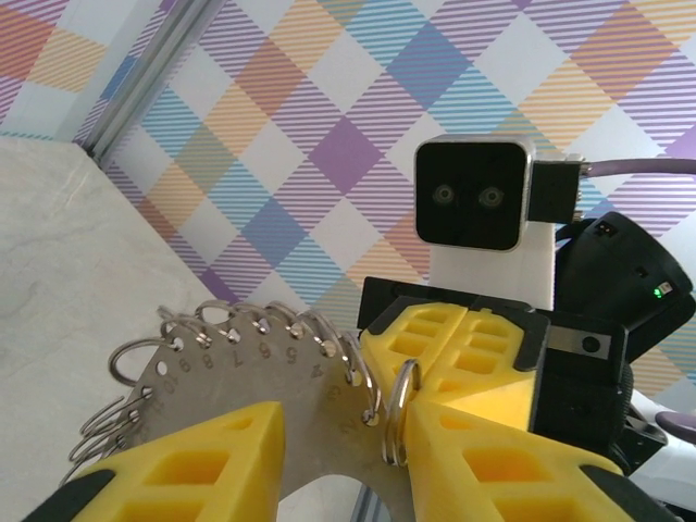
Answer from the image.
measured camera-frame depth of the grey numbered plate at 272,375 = 10.7 cm.
